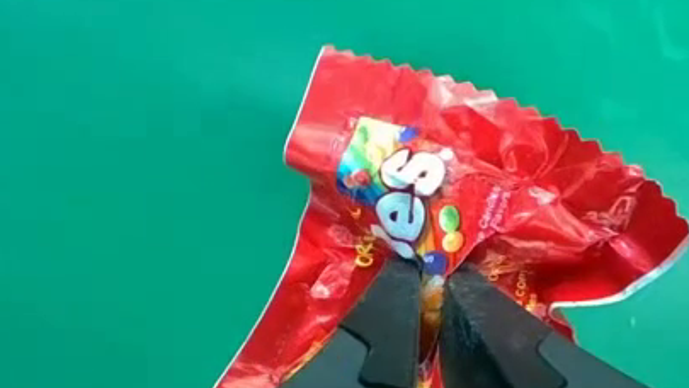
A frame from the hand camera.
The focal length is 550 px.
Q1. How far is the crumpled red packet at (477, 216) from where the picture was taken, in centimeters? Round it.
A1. About 10 centimeters

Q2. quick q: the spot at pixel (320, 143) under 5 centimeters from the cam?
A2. No

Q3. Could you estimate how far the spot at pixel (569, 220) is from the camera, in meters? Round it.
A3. About 0.10 meters

